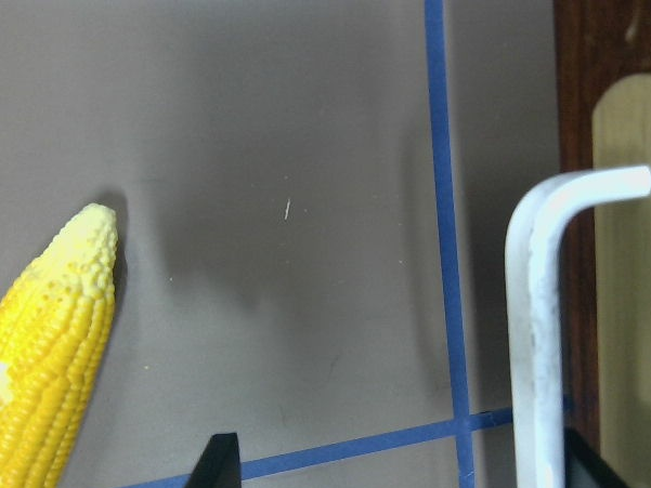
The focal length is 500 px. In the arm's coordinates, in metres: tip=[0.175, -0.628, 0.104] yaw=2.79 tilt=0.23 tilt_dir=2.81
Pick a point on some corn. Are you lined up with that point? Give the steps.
Corn: at (56, 311)
Going straight down, the gripper lands at: (328, 350)
Error right in the image ≈ -0.114 m
Error up in the image ≈ 0.037 m
Image right, in the arm's axes = (cos(yaw), sin(yaw)) = (cos(2.79), sin(2.79)) = (-0.939, 0.344)
Image up, in the arm's axes = (-sin(yaw), cos(yaw)) = (-0.344, -0.939)
Move = error right * image right + error up * image up = -0.114 * (-0.939, 0.344) + 0.037 * (-0.344, -0.939) = (0.094, -0.074) m
Target = tip + move = (0.175, -0.628) + (0.094, -0.074) = (0.269, -0.702) m
Distance to move = sqrt(0.094^2 + (-0.074)^2) = 0.120 m
Lined up (within 0.02 m)? 0.120 >= 0.02, so no
